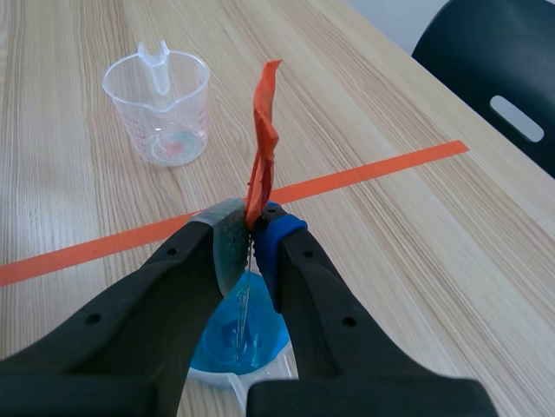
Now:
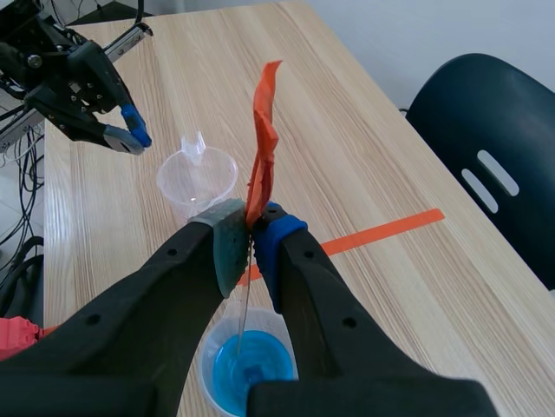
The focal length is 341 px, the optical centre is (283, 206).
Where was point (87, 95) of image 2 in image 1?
out of view
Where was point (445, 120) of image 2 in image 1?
[451, 66]
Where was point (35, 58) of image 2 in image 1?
out of view
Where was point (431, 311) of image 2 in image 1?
[467, 251]
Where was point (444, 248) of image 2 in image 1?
[473, 181]
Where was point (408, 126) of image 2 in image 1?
[414, 62]
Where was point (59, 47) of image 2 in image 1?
out of view
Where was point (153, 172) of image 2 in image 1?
[109, 105]
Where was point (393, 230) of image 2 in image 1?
[408, 162]
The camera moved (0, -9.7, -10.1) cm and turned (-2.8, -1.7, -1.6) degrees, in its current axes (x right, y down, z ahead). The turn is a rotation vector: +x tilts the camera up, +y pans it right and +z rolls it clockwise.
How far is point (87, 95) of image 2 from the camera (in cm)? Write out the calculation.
In image 1: out of view, so can't triangulate
Estimated depth ≈ 29.0 cm
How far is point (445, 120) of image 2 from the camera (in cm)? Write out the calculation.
In image 1: (451, 66)
Lens distortion: small
With the camera's turn undone = (451, 66) rotated by (2.8, 1.7, 1.6) degrees = (472, 49)
Disparity in y = 49 - 120 = -71 px
Pixels from centre = 49 - 206 = -157 px
Depth = (focal length × move down - pixels from centre × move ahead) / disparity = (341 × (-9.7) - (-157) × (-10.1)) / (-71) = (-3307.7 - 1585.7) / (-71) = -4893.4 / (-71) = 68.9 cm
